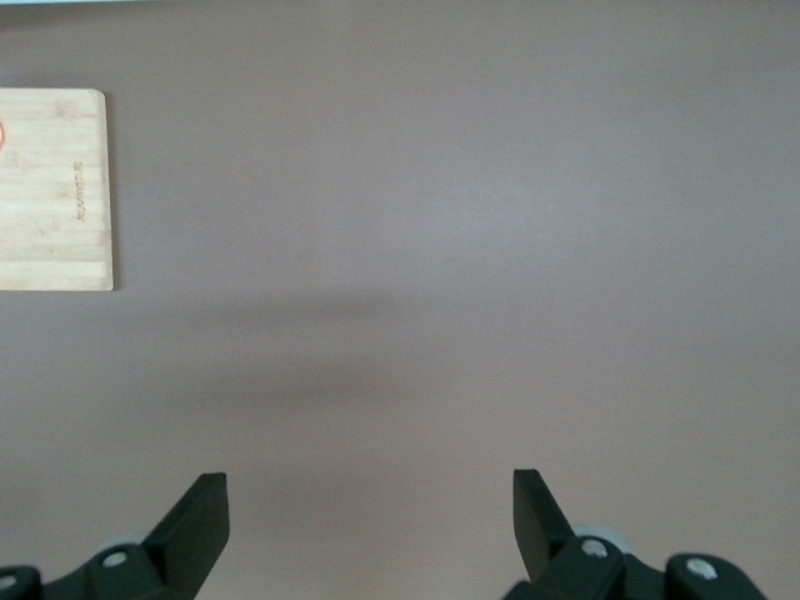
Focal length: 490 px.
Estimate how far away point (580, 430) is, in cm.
60.5
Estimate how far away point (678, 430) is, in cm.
60.2
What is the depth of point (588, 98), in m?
0.569
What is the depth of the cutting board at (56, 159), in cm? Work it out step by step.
Physical span ≈ 24.1 cm
Edges: (56, 89), (56, 289)
Span in the image = 289 - 89 = 200 px
Depth = focal length · physical span / span in the image = 490 · 24.1 / 200 = 59.0 cm
